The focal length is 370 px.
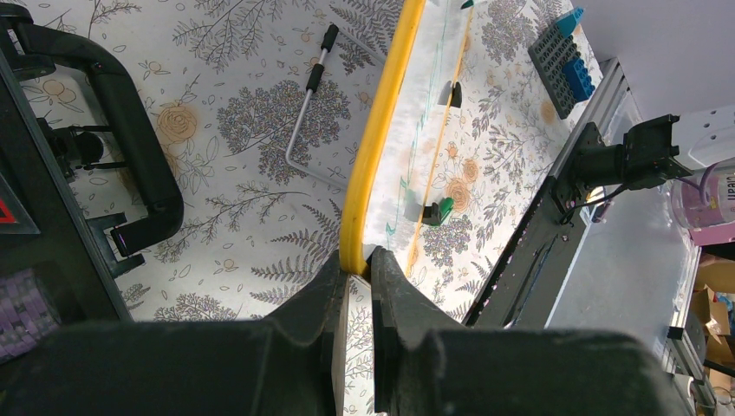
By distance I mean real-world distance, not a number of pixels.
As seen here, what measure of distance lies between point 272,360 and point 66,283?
0.717 ft

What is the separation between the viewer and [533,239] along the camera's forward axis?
1.752 feet

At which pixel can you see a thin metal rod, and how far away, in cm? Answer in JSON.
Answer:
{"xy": [308, 95], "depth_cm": 34.5}

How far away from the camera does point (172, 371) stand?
0.031 meters

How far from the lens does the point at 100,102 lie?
0.788 feet

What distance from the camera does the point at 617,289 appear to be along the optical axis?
26.50 inches

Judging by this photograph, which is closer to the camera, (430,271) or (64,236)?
(64,236)

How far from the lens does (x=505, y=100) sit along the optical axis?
0.527m

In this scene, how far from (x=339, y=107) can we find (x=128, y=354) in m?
0.354

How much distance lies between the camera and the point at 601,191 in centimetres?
65.4

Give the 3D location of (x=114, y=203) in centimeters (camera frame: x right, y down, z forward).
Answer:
(-17.6, -0.6, 25.5)

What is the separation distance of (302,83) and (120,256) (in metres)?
0.209

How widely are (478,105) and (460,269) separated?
0.217 metres

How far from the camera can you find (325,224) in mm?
348

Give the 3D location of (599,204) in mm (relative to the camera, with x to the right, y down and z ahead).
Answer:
(406, -14, 653)

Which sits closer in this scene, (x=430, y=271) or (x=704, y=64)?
(x=430, y=271)

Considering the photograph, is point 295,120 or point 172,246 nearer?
point 172,246

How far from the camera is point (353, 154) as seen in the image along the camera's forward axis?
371 millimetres

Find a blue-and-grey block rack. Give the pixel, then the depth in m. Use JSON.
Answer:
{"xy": [563, 56], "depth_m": 0.617}
